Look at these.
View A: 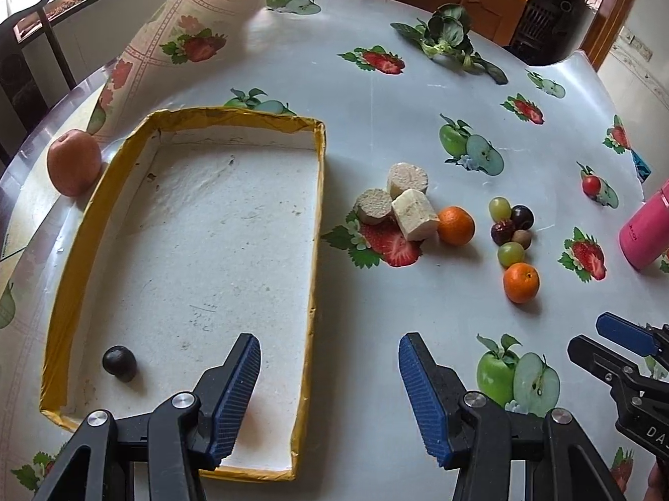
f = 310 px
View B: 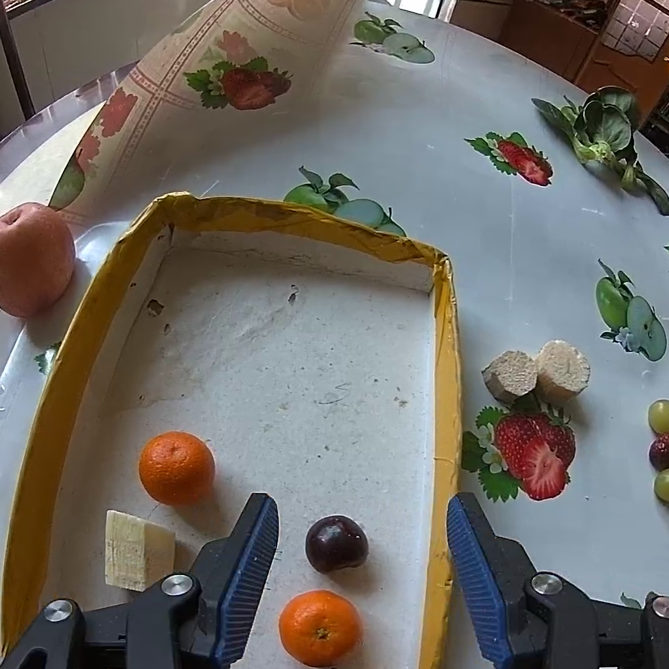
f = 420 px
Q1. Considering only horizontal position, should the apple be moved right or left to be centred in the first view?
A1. Left

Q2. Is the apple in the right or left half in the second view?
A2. Left

